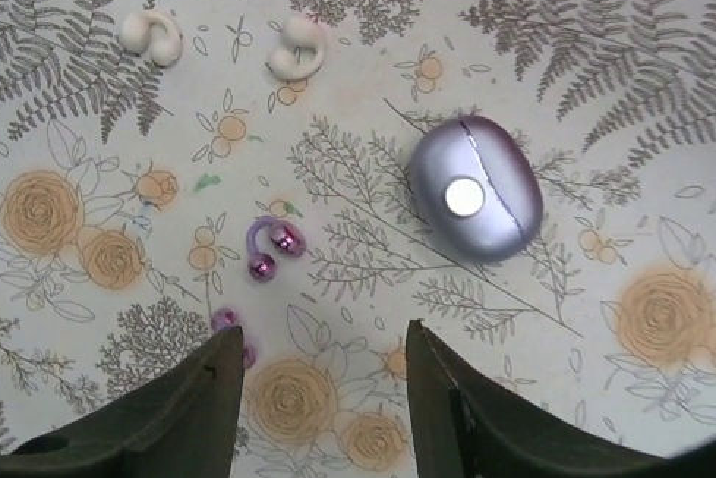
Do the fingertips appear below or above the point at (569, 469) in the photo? In the photo, the fingertips are above the point at (569, 469).
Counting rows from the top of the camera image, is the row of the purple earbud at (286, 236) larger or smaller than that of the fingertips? The row number is smaller for the purple earbud at (286, 236).
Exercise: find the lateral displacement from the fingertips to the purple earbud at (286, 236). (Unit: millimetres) 18 millimetres to the left.
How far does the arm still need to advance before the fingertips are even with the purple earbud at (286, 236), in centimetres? About 8.8 centimetres, forward only.
